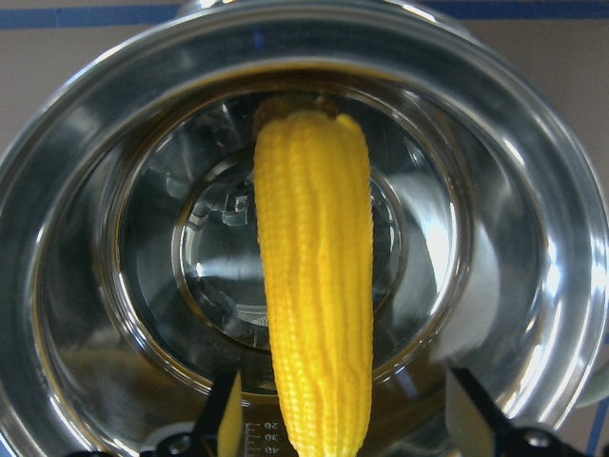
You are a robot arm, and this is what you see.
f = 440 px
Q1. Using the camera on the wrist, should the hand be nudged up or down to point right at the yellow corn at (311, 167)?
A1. up

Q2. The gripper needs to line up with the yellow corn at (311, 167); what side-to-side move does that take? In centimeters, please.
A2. 1.1 cm left

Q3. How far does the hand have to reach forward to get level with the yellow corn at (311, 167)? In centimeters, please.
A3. approx. 2.3 cm

